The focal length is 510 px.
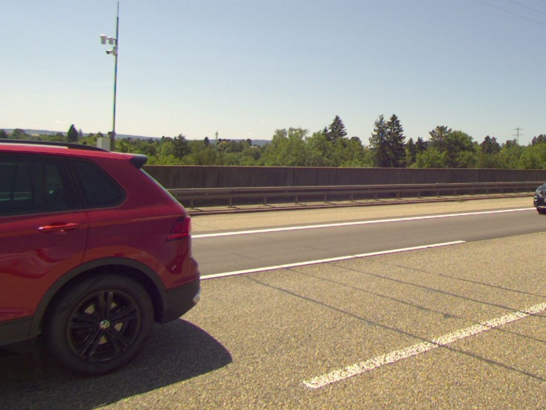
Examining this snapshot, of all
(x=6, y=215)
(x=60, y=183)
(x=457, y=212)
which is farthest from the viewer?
(x=457, y=212)

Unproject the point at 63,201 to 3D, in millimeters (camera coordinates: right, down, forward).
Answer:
(-1420, -34, 3779)

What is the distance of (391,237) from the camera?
1060 centimetres

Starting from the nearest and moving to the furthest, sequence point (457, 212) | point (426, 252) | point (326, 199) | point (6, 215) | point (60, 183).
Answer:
point (6, 215) → point (60, 183) → point (426, 252) → point (457, 212) → point (326, 199)

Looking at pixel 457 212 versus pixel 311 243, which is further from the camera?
pixel 457 212

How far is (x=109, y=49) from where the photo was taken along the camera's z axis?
15365 mm

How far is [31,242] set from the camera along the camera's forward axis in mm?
3640

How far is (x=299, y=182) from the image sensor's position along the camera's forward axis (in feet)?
64.9

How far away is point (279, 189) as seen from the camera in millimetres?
17956

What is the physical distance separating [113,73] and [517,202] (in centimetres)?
1659

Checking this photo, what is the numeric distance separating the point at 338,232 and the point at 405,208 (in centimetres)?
726

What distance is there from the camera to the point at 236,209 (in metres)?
16.6

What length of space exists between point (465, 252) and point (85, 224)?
6738 millimetres

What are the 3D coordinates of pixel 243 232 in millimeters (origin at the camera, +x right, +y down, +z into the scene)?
(-637, 601, 12148)

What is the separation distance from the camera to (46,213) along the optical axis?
3763 mm

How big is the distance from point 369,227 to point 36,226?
31.3 ft

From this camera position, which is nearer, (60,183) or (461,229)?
(60,183)

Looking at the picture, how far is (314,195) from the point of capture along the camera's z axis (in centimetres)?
2017

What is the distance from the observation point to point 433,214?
15.6 m

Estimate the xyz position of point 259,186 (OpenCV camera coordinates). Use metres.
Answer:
(-0.44, -0.65, 18.86)

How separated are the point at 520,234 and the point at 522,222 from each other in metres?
2.56

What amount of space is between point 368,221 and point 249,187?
465cm

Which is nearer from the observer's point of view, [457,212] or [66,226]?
[66,226]
